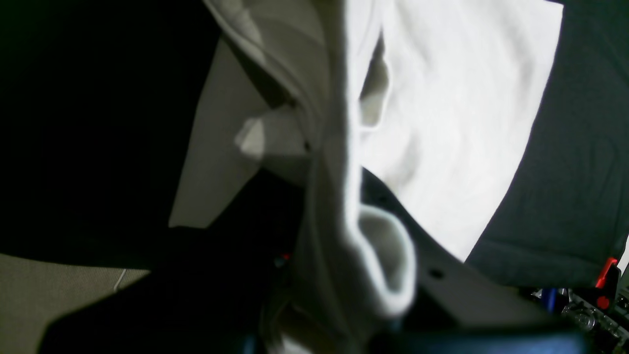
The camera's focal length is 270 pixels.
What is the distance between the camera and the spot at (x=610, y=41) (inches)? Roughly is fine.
Depth: 10 inches.
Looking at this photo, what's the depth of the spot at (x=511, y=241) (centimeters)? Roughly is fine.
The camera is 30 centimeters from the spot at (x=511, y=241).
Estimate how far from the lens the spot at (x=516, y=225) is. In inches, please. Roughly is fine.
12 inches, roughly.
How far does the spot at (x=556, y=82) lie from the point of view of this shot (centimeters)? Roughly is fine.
Its depth is about 24 centimeters.
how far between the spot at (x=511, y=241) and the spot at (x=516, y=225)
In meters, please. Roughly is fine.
0.02 meters or so.
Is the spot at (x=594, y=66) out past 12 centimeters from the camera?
Yes
